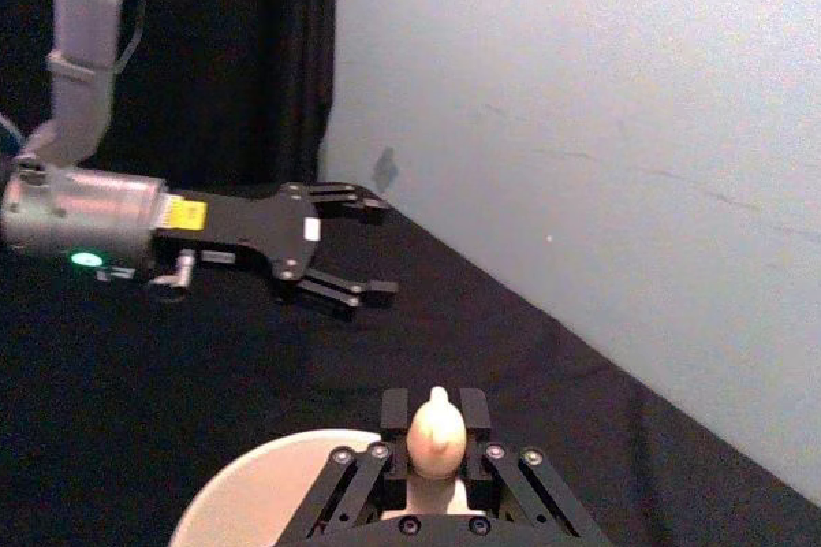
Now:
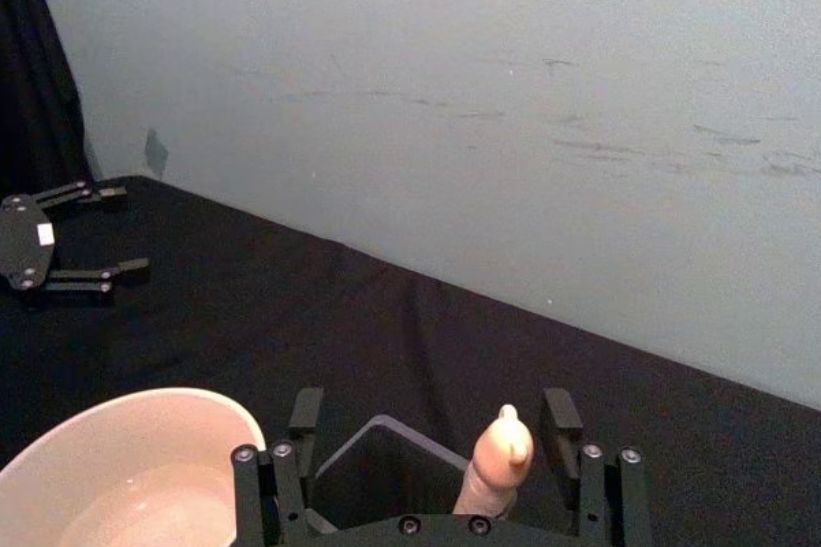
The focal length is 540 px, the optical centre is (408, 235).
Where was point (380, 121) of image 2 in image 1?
[654, 203]
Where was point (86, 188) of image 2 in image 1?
[354, 193]
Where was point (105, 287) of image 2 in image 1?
[353, 302]
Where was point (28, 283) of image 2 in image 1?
[287, 274]
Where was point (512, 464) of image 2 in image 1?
moved
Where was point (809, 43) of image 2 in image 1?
out of view
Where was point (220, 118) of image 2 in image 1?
[464, 154]
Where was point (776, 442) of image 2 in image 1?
out of view
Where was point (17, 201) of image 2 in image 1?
[293, 189]
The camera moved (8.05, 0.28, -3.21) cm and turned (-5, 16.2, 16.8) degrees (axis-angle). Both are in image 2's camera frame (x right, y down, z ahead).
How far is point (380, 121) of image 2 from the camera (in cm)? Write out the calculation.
In image 1: (654, 203)
Lens distortion: small
Corrected for the turn = (654, 203) rotated by (5, -16.2, -16.8) degrees = (466, 116)
Parallax in x = 466 - 380 = 86 px
Pixels from centre = 466 - 408 = 58 px
Depth = (focal length * move right - pixels from centre * move ahead) / parallax = (540 * 8.05 - 58 * (-3.21)) / 86 = (4347 - (-186.18)) / 86 = 4533.18 / 86 = 52.7 cm
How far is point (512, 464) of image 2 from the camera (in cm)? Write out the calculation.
In image 1: it moved, so can't triangulate
Estimated depth: about 15.5 cm
